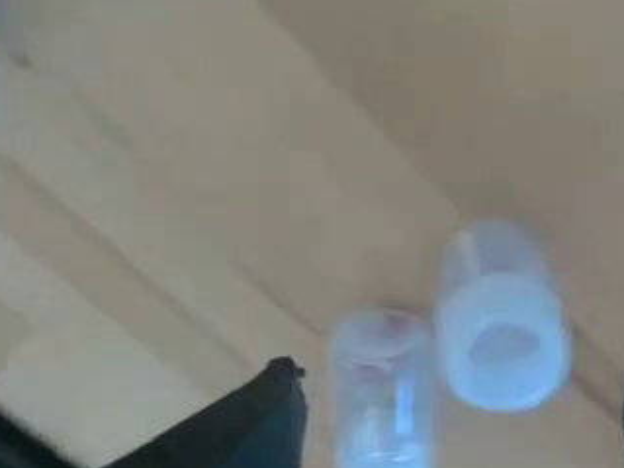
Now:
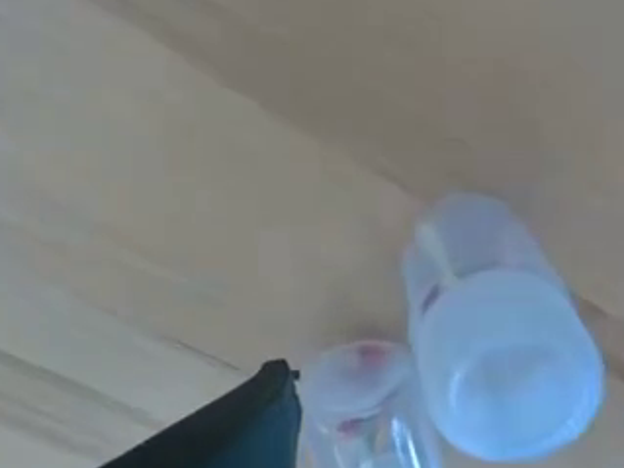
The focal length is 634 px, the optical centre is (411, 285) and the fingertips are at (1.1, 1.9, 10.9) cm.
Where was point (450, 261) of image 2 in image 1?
[479, 263]
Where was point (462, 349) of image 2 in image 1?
[473, 324]
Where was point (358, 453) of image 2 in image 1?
[367, 397]
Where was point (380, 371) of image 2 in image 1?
[401, 333]
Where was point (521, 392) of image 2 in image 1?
[508, 357]
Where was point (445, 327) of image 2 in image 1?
[463, 307]
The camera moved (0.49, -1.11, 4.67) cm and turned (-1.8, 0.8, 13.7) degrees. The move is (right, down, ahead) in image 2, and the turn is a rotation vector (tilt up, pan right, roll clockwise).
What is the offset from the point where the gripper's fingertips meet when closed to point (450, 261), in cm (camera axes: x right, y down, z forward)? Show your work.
In image 1: (479, 263)
Lens distortion: small
With the camera's turn undone = (479, 263) rotated by (1.8, -0.8, -13.7) degrees = (461, 229)
Shift in y = 229 - 261 = -32 px
Pixels from centre = 229 - 285 = -56 px
Depth = (focal length × move down - pixels from centre × move ahead) / shift = (634 × (-1.11) - (-56) × 4.67) / (-32) = (-703.74 - (-261.52)) / (-32) = -442.22 / (-32) = 13.8 cm
Right of the camera = (x - centre x) × depth / focal length = (450 - 411) × 13.8 / 634 = 0.8 cm
Down from the camera = (y - centre y) × depth / focal length = (261 - 285) × 13.8 / 634 = -0.5 cm
From the fingertips = (right, down, depth) - fingertips = (0.8, -0.5, 13.8) - (1.1, 1.9, 10.9) = (-0.3, -2.4, 2.9) cm
Between the fingers? no
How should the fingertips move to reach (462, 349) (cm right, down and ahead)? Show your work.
In image 1: (473, 324)
Lens distortion: small
With the camera's turn undone = (473, 324) rotated by (1.8, -0.8, -13.7) degrees = (469, 289)
Shift in y = 289 - 349 = -60 px
Pixels from centre = 289 - 285 = 4 px
Depth = (focal length × move down - pixels from centre × move ahead) / shift = (634 × (-1.11) - 4 × 4.67) / (-60) = (-703.74 - 18.68) / (-60) = -722.42 / (-60) = 12.0 cm
Right of the camera = (x - centre x) × depth / focal length = (462 - 411) × 12.0 / 634 = 1.0 cm
Down from the camera = (y - centre y) × depth / focal length = (349 - 285) × 12.0 / 634 = 1.2 cm
From the fingertips = (right, down, depth) - fingertips = (1.0, 1.2, 12.0) - (1.1, 1.9, 10.9) = (-0.1, -0.7, 1.1) cm
Between the fingers? maybe
